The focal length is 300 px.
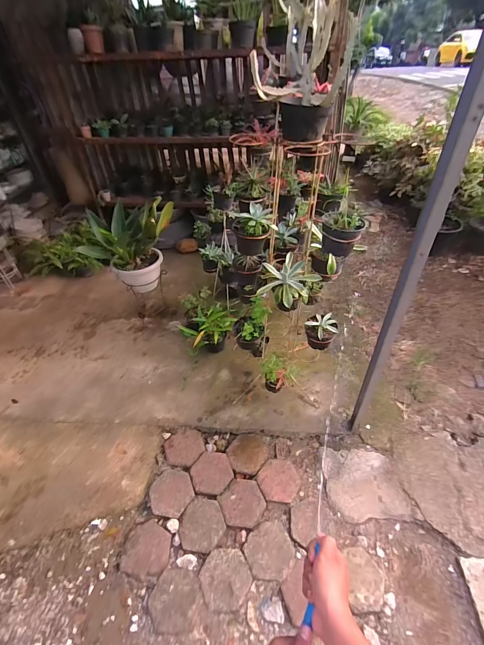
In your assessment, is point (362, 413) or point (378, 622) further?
point (362, 413)

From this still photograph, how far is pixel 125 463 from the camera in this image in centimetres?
151.0

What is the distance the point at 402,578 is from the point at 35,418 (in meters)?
1.935

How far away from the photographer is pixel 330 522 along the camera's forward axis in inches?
52.24

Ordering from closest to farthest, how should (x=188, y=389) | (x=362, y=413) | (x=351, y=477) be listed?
(x=351, y=477), (x=362, y=413), (x=188, y=389)

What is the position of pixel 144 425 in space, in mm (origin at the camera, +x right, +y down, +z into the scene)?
(-535, 564, 1661)

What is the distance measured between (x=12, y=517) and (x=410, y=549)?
5.641 feet

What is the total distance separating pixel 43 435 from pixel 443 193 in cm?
203.9

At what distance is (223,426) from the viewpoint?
5.447ft

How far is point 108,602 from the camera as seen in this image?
1143 millimetres

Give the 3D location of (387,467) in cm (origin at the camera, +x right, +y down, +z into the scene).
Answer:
(70.5, 70.1, 146.5)

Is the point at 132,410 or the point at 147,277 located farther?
the point at 147,277

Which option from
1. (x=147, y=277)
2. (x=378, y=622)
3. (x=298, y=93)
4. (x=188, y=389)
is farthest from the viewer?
(x=147, y=277)

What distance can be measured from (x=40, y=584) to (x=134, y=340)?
134.3 cm

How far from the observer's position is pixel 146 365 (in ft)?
6.533

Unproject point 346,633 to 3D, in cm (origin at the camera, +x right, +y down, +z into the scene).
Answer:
(13.3, 39.7, 38.6)

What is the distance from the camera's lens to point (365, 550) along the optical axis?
4.084 feet

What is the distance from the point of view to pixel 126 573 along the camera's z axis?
1192mm

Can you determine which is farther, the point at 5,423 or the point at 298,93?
the point at 5,423

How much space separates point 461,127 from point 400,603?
156.7 centimetres

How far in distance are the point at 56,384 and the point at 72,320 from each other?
2.174ft

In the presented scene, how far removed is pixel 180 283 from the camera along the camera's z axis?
8.718ft

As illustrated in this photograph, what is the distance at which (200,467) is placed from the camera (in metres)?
1.502
